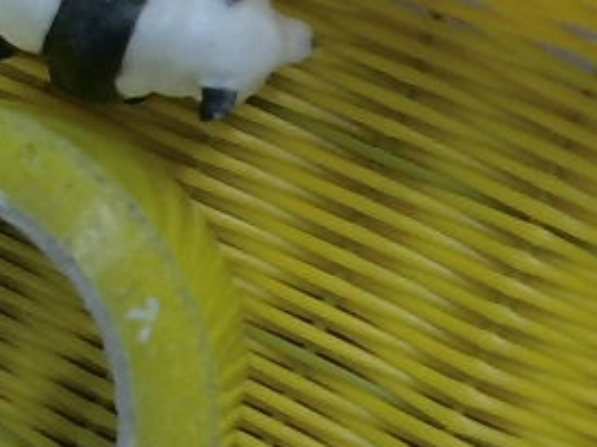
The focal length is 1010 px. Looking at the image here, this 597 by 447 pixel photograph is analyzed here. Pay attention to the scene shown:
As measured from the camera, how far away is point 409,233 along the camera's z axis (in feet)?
0.790

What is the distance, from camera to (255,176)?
24.2 centimetres

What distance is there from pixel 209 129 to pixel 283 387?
2.52 inches

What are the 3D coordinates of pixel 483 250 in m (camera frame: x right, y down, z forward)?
(0.042, 0.006, 0.241)

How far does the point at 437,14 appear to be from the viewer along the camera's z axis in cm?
23.9

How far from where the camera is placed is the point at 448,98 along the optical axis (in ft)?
0.788

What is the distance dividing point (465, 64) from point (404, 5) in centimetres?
2.0

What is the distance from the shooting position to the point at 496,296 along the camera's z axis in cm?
24.1

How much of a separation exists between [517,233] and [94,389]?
0.108m

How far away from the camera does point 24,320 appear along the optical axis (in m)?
0.247

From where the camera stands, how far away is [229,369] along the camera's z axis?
0.694ft

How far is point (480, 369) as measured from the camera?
242 millimetres

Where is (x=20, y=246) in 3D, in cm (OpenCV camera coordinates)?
(-6.9, 0.6, 24.6)

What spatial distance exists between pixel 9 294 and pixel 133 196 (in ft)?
0.223

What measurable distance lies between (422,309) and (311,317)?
26 millimetres

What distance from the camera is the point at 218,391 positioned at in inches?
7.87

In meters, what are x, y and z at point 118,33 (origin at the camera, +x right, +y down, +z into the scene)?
(-0.038, -0.041, 0.210)
